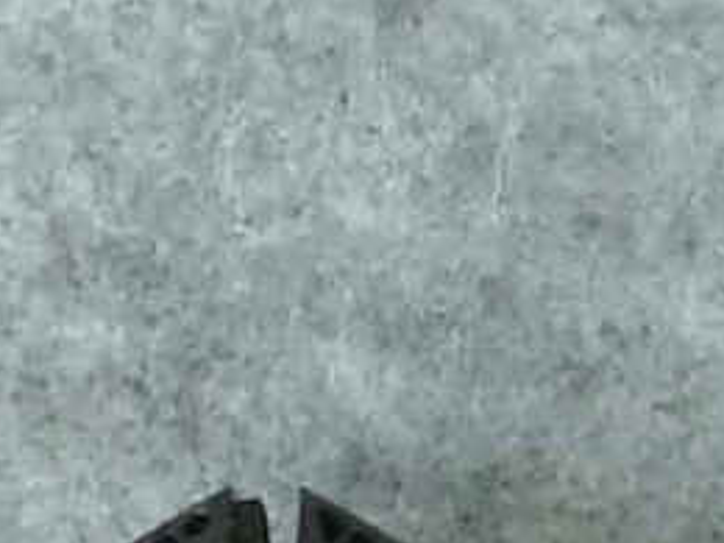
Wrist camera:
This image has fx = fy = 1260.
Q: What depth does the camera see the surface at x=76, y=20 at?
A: 13.8 cm
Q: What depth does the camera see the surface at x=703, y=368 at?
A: 13.7 cm
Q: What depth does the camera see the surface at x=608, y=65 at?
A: 13.9 cm
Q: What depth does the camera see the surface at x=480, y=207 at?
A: 13.8 cm
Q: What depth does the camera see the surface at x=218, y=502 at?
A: 12.4 cm
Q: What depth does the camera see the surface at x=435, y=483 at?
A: 13.5 cm
